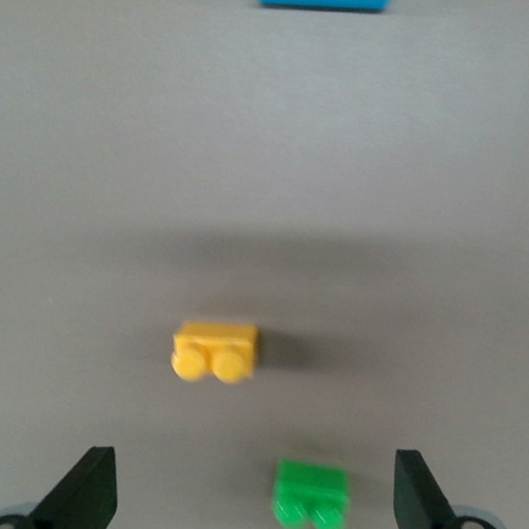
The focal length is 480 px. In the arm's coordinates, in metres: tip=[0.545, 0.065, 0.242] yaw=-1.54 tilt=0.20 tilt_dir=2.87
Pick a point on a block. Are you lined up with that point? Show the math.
Block: at (219, 348)
Going straight down, the gripper lands at: (292, 273)
Error right in the image ~ -0.058 m
Error up in the image ~ -0.049 m
Image right, in the arm's axes = (cos(yaw), sin(yaw)) = (cos(-1.54), sin(-1.54)) = (0.031, -1.000)
Image up, in the arm's axes = (-sin(yaw), cos(yaw)) = (1.000, 0.031)
Move = error right * image right + error up * image up = -0.058 * (0.031, -1.000) + (-0.049) * (1.000, 0.031) = (-0.051, 0.056) m
Goal = tip + move = (0.545, 0.065) + (-0.051, 0.056) = (0.494, 0.121) m
Distance to move = sqrt((-0.051)**2 + 0.056**2) = 0.076 m
Lined up (within 0.02 m)? 0.076 >= 0.02, so no
